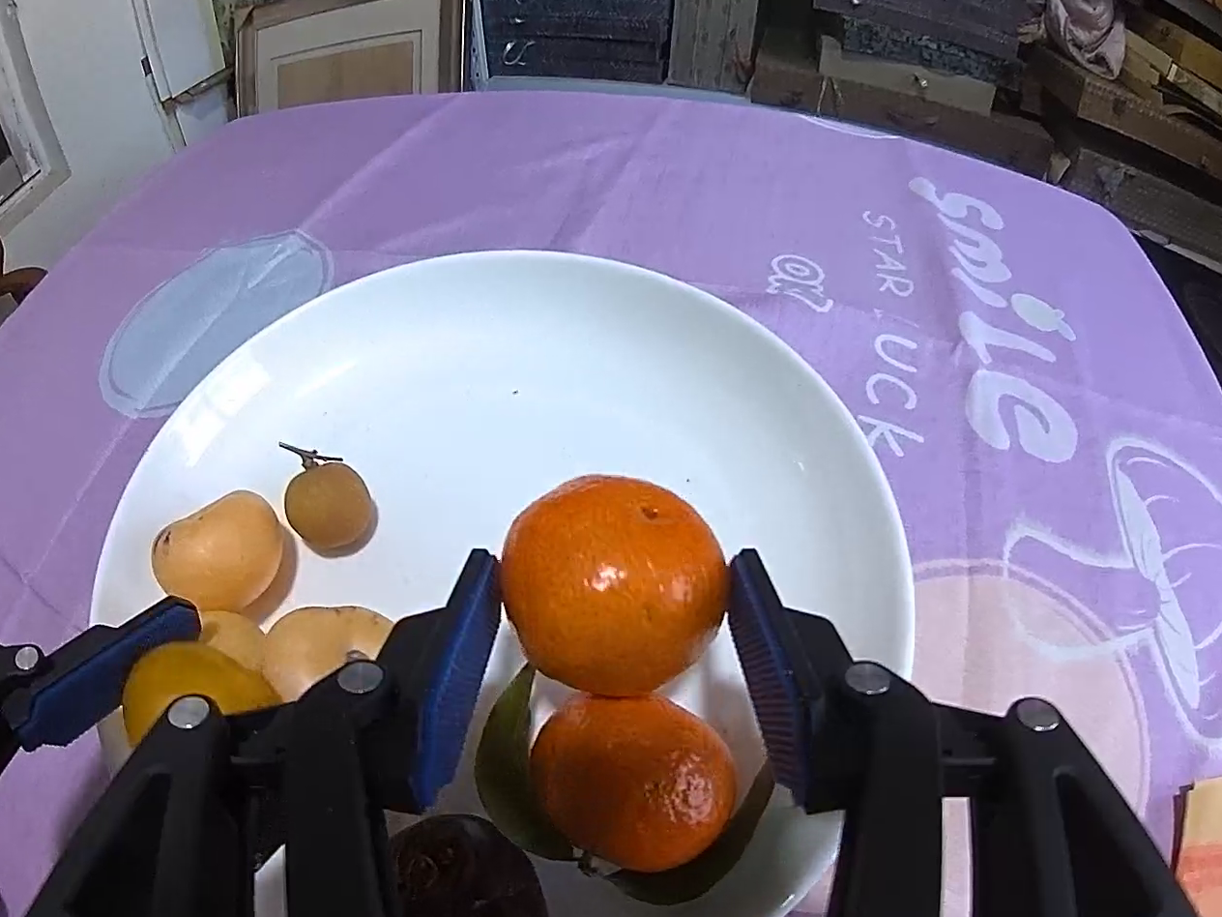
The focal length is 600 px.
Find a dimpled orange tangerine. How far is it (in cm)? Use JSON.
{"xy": [612, 569], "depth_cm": 11.0}
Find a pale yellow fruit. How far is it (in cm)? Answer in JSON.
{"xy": [236, 635], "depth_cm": 13.1}
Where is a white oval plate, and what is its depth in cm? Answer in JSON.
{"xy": [473, 381], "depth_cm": 22.9}
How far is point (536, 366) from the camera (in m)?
0.230
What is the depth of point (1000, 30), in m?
0.745
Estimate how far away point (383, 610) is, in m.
0.172
